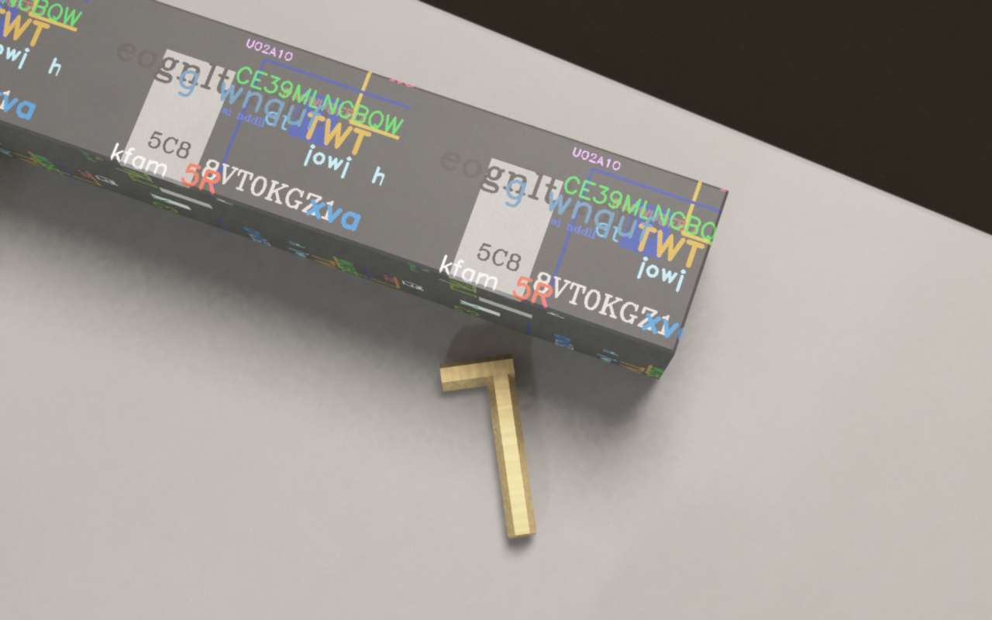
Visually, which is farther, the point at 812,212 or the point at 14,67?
the point at 812,212

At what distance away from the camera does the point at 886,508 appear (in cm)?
38.6

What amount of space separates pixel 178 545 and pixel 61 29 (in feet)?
0.443

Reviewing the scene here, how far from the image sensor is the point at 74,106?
1.210 ft

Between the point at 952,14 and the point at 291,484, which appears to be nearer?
the point at 291,484

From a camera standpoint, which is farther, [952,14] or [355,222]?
[952,14]

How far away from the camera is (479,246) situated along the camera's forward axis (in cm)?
36.0

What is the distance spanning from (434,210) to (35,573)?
142mm

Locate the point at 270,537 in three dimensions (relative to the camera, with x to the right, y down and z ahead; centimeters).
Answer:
(-5.9, 5.9, 38.7)

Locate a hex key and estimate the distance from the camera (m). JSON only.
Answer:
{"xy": [504, 432], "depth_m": 0.385}

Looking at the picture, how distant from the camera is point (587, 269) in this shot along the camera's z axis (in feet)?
1.178

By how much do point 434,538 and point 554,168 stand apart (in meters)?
0.101

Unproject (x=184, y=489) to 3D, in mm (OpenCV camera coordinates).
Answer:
(-82, 47, 389)

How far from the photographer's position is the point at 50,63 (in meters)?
0.371

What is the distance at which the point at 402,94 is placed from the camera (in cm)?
36.8

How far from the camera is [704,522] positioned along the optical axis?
386mm

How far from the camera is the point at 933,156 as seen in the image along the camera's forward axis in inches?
42.57

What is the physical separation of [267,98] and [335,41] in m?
0.052
